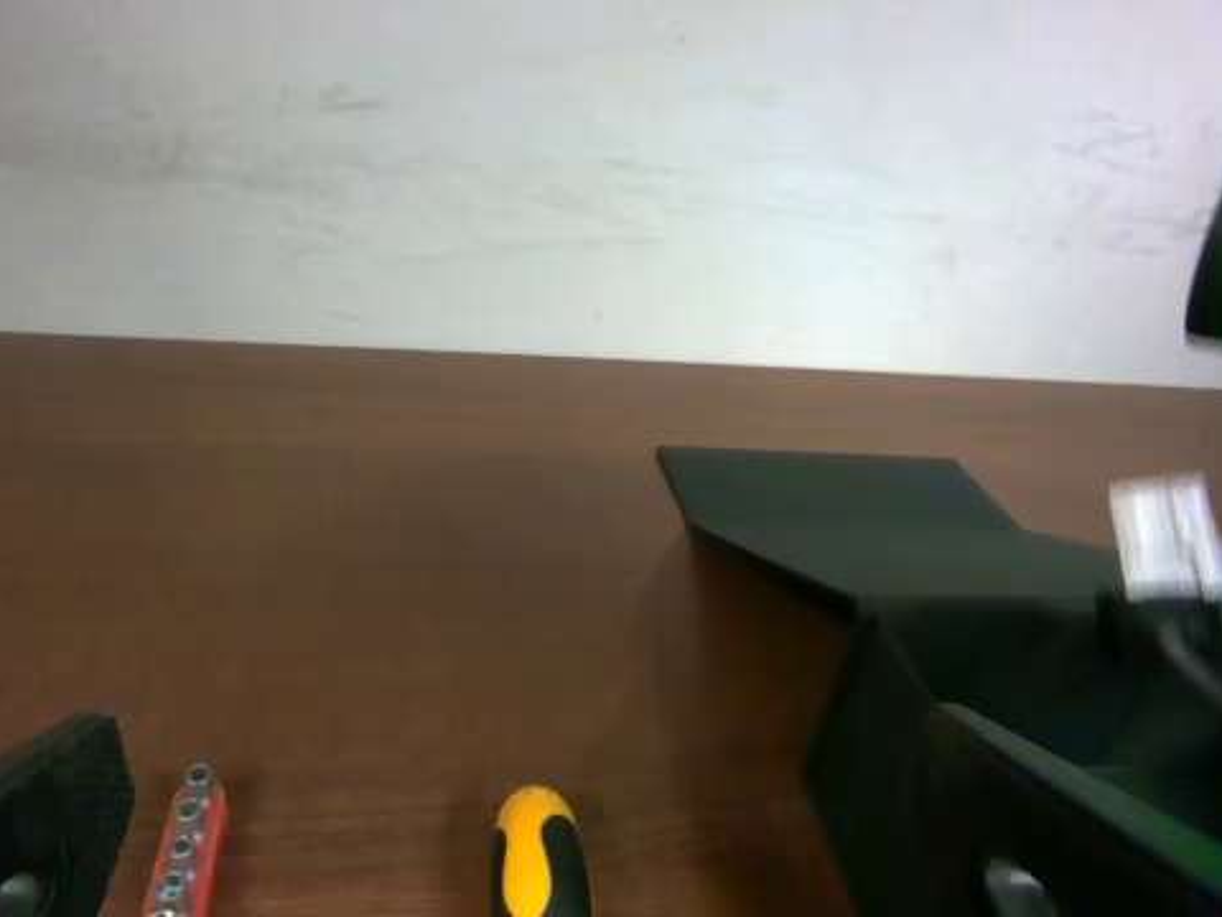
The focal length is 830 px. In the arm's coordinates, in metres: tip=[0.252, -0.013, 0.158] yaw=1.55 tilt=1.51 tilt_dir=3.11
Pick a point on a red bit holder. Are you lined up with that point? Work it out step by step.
Red bit holder: pixel (197, 824)
Where the gripper would land if lowered straight down: below the image
Gap right in the image ~ -0.086 m
Gap up in the image ~ 0.098 m
Image right, in the arm's axes = (cos(yaw), sin(yaw)) = (cos(1.55), sin(1.55)) = (0.021, 1.000)
Image up, in the arm's axes = (-sin(yaw), cos(yaw)) = (-1.000, 0.021)
Move = gap right * image right + gap up * image up = -0.086 * (0.021, 1.000) + 0.098 * (-1.000, 0.021) = (-0.100, -0.084) m
New position = tip + move = (0.252, -0.013) + (-0.100, -0.084) = (0.152, -0.097) m
Distance to move = sqrt((-0.100)**2 + (-0.084)**2) = 0.131 m
Lined up (within 0.02 m)? 0.131 >= 0.02, so no
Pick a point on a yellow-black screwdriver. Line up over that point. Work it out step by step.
Yellow-black screwdriver: pixel (540, 874)
Where the gripper would land if lowered straight down: below the image
Gap right in the image ~ 0.018 m
Gap up in the image ~ 0.078 m
Image right, in the arm's axes = (cos(yaw), sin(yaw)) = (cos(1.55), sin(1.55)) = (0.021, 1.000)
Image up, in the arm's axes = (-sin(yaw), cos(yaw)) = (-1.000, 0.021)
Move = gap right * image right + gap up * image up = 0.018 * (0.021, 1.000) + 0.078 * (-1.000, 0.021) = (-0.078, 0.020) m
New position = tip + move = (0.252, -0.013) + (-0.078, 0.020) = (0.174, 0.007) m
Distance to move = sqrt((-0.078)**2 + 0.020**2) = 0.081 m
Lined up already (within 0.02 m)? 0.081 >= 0.02, so no
